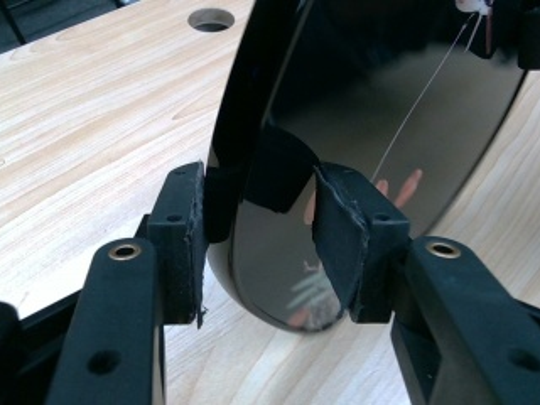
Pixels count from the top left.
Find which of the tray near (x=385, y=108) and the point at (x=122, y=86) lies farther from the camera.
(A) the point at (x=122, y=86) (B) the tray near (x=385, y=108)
A
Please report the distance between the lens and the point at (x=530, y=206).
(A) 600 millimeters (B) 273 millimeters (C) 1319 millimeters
B
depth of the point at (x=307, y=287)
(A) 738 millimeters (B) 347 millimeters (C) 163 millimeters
C
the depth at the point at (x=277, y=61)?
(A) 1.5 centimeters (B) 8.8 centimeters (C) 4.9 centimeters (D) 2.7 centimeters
B
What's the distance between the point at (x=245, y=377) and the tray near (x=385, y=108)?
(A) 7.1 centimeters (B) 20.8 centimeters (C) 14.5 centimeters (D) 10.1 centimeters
C
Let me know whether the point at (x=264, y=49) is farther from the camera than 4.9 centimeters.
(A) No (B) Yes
B
